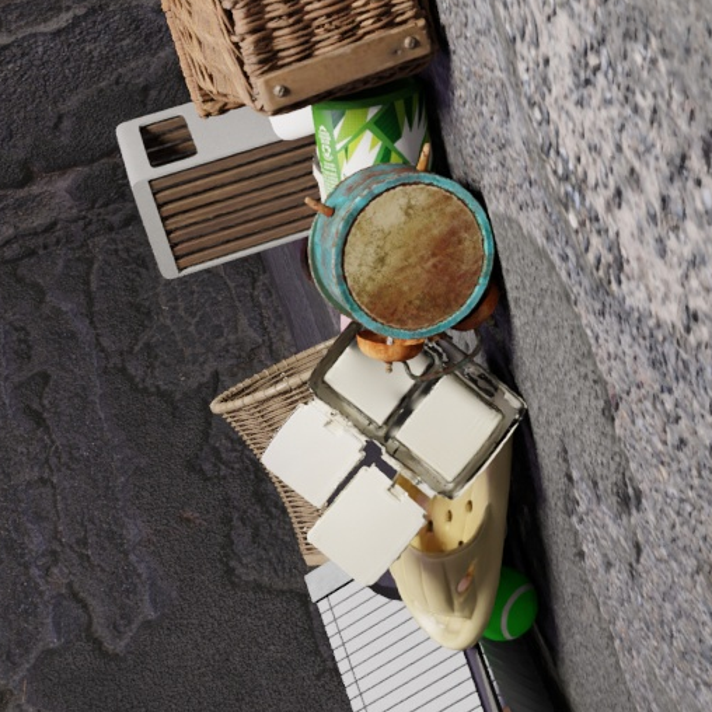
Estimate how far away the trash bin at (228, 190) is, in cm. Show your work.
Edge pixels: (135, 202), (314, 146)
Physical size parallel to the image plane ~ 18.3 cm
Apparent size = sqrt((314 - 135)**2 + (202 - 146)**2) = 188 px
Focal length ~ 1290 px
Depth = focal length * physical size / apparent size = 1290 * 18.3 / 188 = 125.6 cm
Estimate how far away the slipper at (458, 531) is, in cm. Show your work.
Edge pixels: (506, 440), (470, 648)
Physical size parallel to the image plane ~ 17.0 cm
Apparent size = sqrt((506 - 470)**2 + (648 - 440)**2) = 211 px
Depth = focal length * physical size / apparent size = 1290 * 17.0 / 211 = 103.9 cm
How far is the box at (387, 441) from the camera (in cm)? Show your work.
Edge pixels: (469, 352), (307, 538)
Physical size parallel to the image plane ~ 18.4 cm
Apparent size = sqrt((469 - 307)**2 + (538 - 352)**2) = 247 px
Depth = focal length * physical size / apparent size = 1290 * 18.4 / 247 = 96.1 cm
